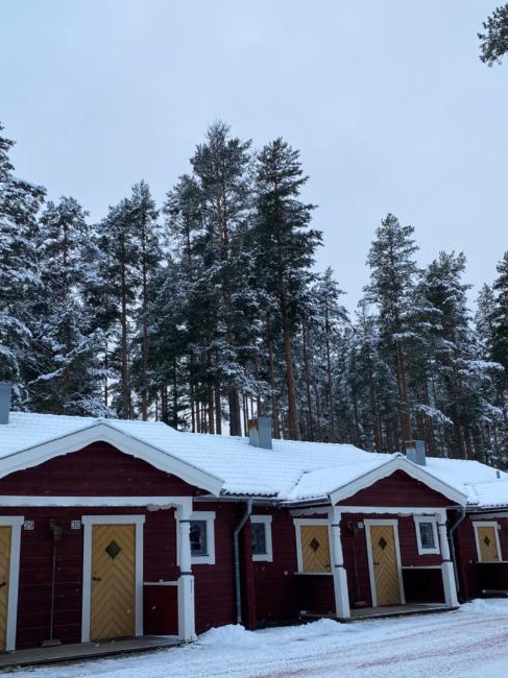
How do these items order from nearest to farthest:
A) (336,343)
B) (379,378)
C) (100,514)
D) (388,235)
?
1. (100,514)
2. (388,235)
3. (379,378)
4. (336,343)

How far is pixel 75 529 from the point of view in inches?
535

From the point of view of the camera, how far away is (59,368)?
2834 centimetres

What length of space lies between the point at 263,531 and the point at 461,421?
27041mm

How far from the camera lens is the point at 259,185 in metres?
31.6

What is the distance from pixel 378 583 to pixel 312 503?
4.33m

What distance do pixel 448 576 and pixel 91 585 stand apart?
34.5 ft

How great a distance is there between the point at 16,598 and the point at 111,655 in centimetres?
223

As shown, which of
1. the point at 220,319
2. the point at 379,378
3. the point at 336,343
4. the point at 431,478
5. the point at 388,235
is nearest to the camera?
the point at 431,478

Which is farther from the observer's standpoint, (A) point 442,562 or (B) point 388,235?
(B) point 388,235

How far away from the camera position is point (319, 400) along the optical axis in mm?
56304

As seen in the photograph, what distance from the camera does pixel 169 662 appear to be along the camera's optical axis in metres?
10.9

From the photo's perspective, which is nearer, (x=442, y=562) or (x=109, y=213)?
(x=442, y=562)

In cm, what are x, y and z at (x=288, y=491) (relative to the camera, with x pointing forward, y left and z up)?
(1714, -90, -400)

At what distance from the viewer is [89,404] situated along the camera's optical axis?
28.2m

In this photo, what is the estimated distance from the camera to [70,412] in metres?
28.4

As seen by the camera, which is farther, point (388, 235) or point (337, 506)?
point (388, 235)

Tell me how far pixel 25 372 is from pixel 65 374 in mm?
2377

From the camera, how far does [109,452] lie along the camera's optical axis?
1297 centimetres

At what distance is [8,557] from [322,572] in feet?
27.7

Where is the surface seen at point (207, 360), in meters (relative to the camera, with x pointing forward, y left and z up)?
(30.64, 2.21, -1.00)

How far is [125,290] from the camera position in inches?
1267

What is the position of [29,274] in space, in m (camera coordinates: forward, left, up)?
(25.79, 8.92, 2.55)
